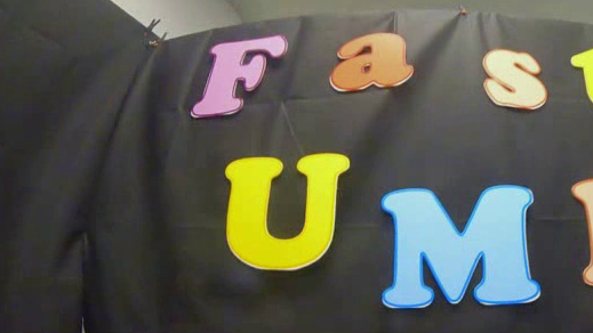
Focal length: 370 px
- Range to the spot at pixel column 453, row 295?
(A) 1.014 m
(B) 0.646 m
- B
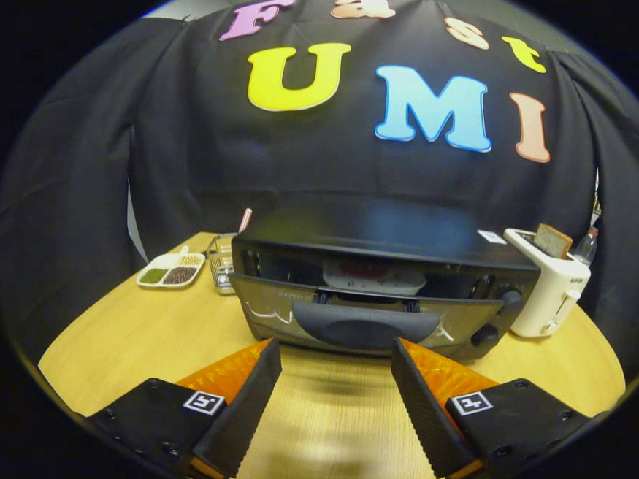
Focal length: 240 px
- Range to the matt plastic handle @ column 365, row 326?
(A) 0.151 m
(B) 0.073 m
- A
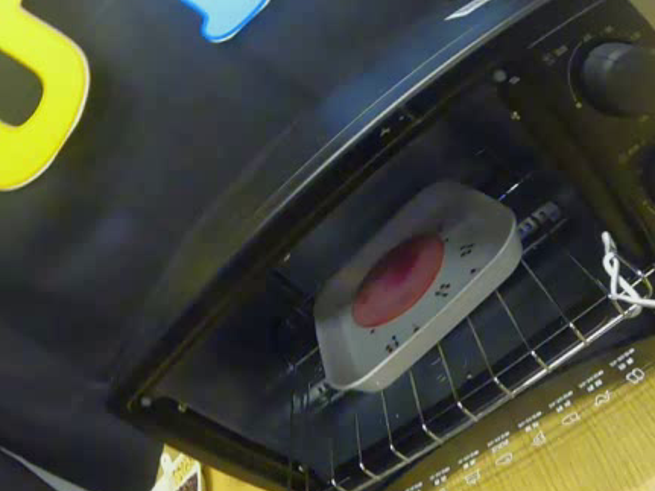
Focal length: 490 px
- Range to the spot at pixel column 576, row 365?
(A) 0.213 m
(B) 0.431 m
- A
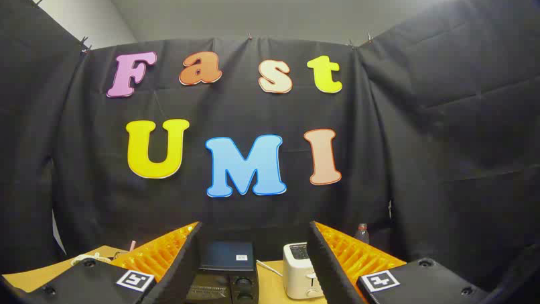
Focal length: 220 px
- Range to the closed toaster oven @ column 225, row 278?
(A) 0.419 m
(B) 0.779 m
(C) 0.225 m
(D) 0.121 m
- A
